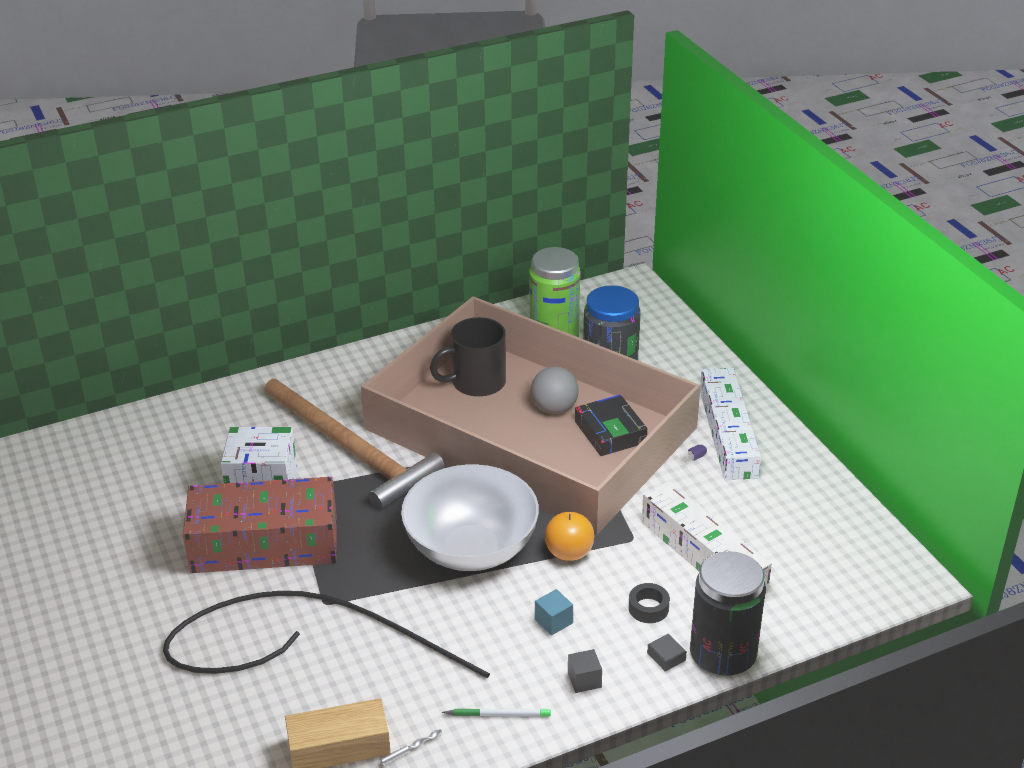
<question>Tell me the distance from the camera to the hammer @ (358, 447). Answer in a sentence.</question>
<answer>The hammer @ (358, 447) lies at roughly 2.06 m from the camera.</answer>
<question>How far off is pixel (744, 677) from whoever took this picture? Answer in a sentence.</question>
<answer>The distance from the camera to pixel (744, 677) is 1.76 m.</answer>
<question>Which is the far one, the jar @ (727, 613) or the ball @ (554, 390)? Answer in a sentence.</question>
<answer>Of the jar @ (727, 613) and the ball @ (554, 390), the one sitting further away is the ball.</answer>
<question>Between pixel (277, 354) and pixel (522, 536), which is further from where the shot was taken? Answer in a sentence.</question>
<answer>For pixel (522, 536) versus pixel (277, 354), the deeper object is pixel (277, 354).</answer>
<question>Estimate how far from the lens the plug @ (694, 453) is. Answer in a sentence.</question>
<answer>The plug @ (694, 453) sits 2.06 m from the camera.</answer>
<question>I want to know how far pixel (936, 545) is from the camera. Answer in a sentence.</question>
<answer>The camera sees pixel (936, 545) at a depth of 1.94 m.</answer>
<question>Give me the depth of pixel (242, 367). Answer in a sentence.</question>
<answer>The distance between the lens and pixel (242, 367) is 2.34 m.</answer>
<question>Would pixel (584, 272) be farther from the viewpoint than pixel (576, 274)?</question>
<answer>Yes.</answer>
